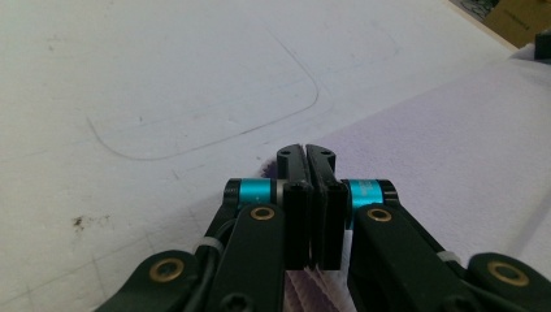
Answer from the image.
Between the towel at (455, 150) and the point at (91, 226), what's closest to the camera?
the point at (91, 226)

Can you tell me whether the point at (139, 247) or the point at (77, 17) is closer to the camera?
the point at (139, 247)

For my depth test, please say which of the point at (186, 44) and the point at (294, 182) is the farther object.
the point at (186, 44)

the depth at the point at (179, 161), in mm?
140 mm

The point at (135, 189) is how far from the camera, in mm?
126 mm

